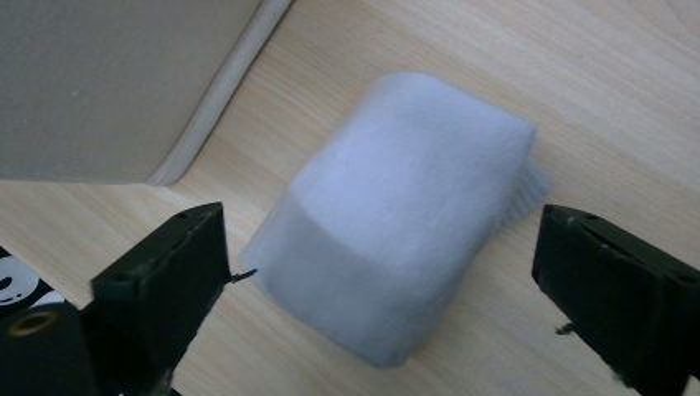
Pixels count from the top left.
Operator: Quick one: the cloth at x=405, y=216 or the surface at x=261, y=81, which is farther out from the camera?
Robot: the surface at x=261, y=81
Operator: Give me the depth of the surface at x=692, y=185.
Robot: 13.0 cm
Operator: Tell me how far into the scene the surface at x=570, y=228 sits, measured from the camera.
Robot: 8.0 cm
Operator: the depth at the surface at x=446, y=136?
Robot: 11.6 cm
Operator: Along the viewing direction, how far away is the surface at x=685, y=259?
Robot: 13.0 cm
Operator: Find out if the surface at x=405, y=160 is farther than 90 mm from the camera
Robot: yes
